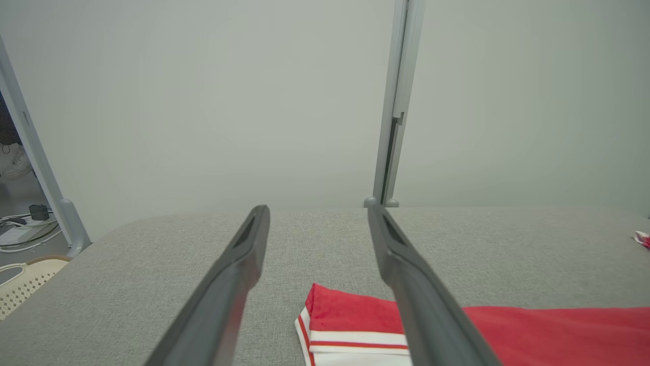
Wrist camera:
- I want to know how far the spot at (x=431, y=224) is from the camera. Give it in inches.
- 16.4 in or so.
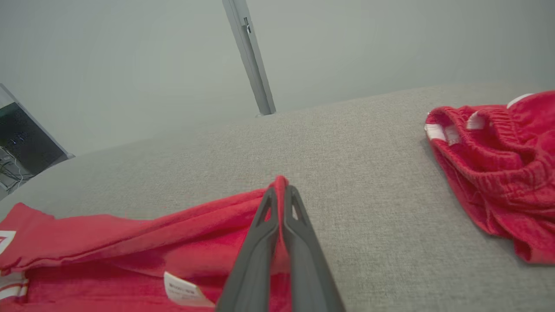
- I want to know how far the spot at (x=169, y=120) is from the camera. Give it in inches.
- 31.2 in or so.
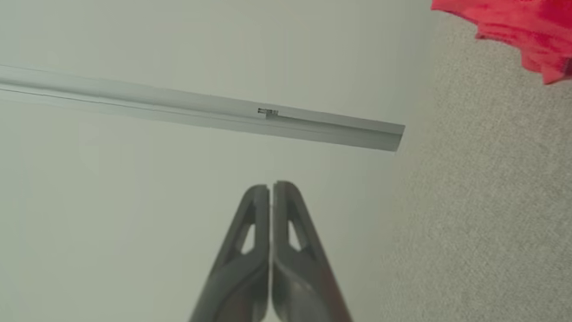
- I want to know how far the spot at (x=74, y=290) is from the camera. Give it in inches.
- 35.4 in or so.
